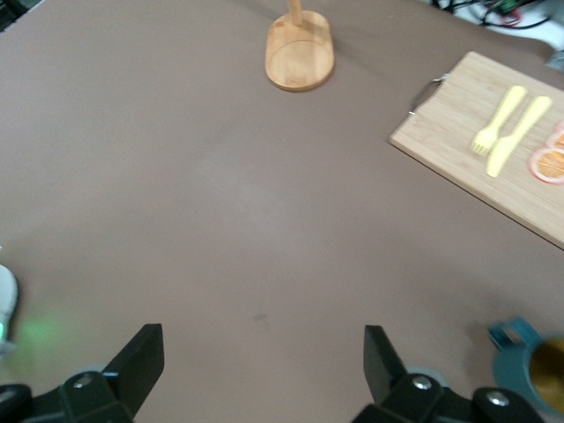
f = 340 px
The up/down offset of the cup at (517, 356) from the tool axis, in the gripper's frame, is 11.9 cm down.
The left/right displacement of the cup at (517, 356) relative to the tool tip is 27.7 cm to the right.
